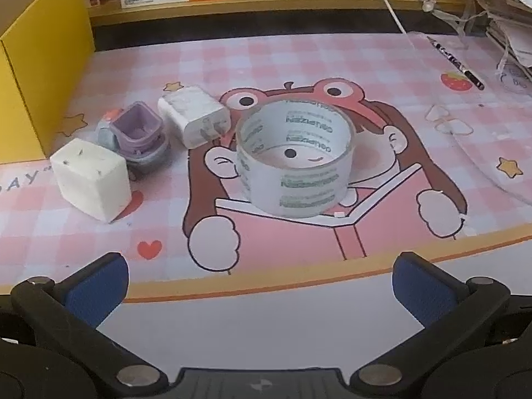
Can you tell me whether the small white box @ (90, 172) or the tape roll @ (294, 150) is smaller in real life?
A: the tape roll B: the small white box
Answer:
B
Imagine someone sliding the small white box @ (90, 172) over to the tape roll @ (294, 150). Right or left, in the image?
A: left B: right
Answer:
B
